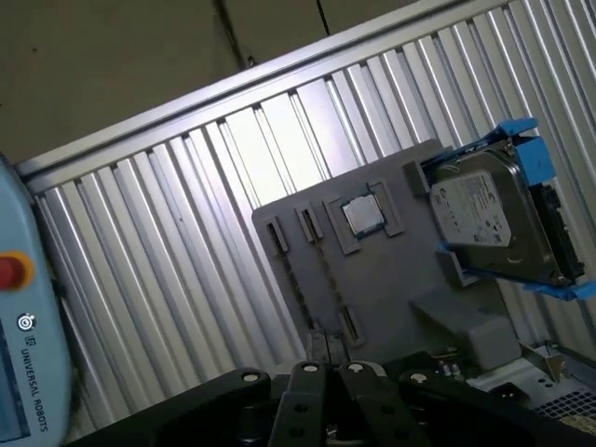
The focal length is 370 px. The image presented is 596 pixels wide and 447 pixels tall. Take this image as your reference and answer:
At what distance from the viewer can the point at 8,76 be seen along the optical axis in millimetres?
984

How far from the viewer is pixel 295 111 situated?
0.377 meters

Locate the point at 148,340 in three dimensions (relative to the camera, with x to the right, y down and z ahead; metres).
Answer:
(-0.154, 0.116, 0.377)

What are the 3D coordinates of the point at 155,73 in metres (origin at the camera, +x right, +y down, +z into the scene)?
(-0.377, -0.405, 0.960)

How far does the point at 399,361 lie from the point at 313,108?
10.35 inches

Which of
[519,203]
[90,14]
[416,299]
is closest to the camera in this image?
[519,203]

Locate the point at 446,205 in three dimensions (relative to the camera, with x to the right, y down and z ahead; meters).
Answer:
(0.133, -0.020, 0.330)

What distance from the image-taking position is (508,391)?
0.349m

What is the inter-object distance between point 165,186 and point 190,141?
0.175 feet

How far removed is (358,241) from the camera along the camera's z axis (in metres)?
0.362

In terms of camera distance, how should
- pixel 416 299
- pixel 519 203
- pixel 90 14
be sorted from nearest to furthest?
pixel 519 203
pixel 416 299
pixel 90 14

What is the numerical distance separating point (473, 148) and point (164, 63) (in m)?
0.922

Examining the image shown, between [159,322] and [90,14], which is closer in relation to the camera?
[159,322]

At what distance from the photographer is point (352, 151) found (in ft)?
1.233

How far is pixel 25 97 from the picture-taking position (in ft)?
3.200

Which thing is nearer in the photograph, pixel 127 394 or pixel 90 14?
pixel 127 394

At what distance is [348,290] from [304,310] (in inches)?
1.91

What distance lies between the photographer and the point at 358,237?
14.25 inches

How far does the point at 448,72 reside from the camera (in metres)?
0.380

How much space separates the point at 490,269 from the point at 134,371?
1.164 feet

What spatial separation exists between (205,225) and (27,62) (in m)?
0.986

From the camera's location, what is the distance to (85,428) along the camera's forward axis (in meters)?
0.377
